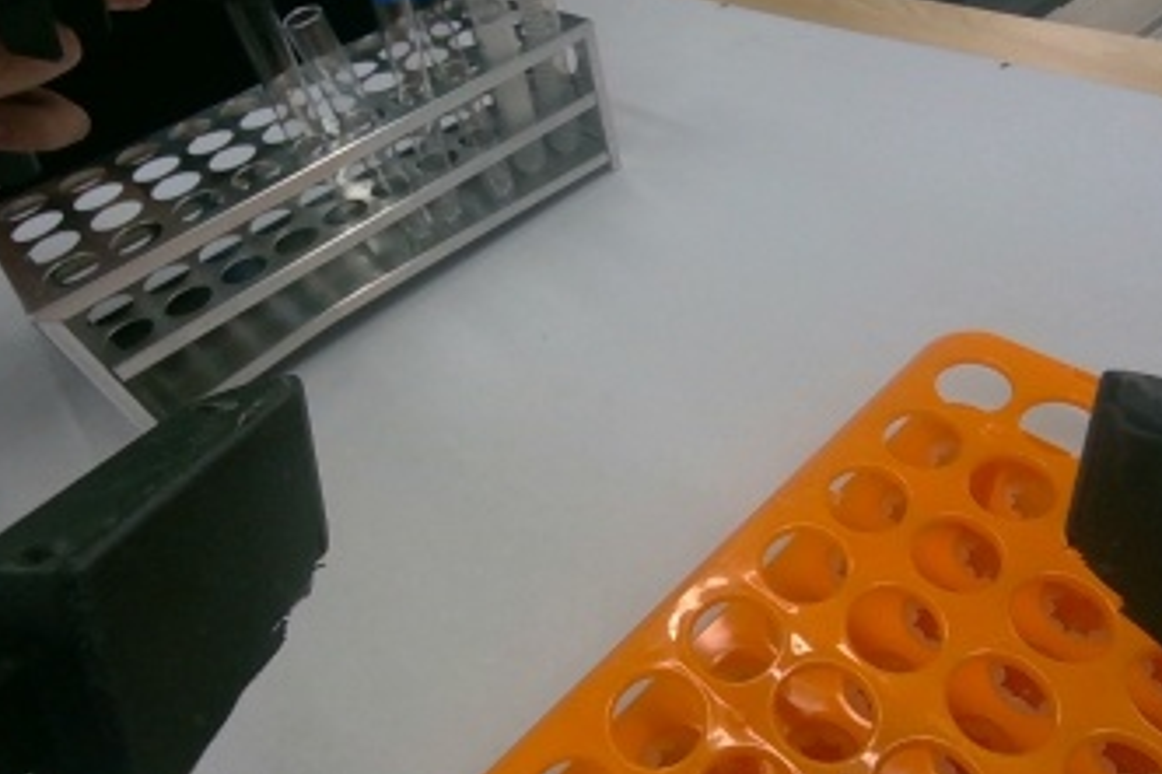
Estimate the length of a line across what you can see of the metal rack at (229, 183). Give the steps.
Physical span ≈ 24.1 cm
Edges: (42, 330), (598, 74)
Span in pixels = √((598 - 42)² + (330 - 74)²) = 612 px
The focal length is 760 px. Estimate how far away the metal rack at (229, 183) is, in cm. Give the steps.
Depth = focal length × physical span / span in pixels = 760 × 24.1 / 612 = 29.9 cm
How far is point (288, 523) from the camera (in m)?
0.08
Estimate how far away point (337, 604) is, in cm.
23.6
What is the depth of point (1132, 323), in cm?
25.8
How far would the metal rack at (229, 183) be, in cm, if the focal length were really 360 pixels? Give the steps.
Depth = focal length × physical span / span in pixels = 360 × 24.1 / 612 = 14.2 cm
